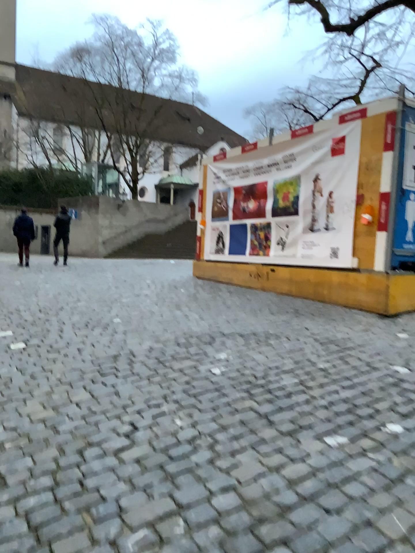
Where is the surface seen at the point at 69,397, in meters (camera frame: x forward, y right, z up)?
(3.13, -0.94, -0.87)

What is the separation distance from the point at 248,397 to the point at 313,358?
1.04 metres

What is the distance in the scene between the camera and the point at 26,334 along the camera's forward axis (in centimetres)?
459

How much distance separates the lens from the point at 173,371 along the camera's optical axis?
366 centimetres

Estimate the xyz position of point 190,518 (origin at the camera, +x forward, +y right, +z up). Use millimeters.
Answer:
(1910, -69, -1039)

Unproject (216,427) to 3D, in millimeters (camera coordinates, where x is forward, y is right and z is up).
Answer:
(2715, 57, -937)

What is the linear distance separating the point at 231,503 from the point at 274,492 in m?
0.22

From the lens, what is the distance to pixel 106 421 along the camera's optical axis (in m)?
2.78

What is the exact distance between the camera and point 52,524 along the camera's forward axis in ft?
6.14

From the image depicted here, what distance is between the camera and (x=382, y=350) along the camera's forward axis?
13.8 feet

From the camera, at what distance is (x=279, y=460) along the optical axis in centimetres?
236

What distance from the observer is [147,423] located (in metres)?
2.76

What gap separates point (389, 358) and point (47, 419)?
2810mm

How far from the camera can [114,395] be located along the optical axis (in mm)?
3172

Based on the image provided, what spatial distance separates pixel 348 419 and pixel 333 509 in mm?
928

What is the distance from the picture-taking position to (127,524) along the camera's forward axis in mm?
1865
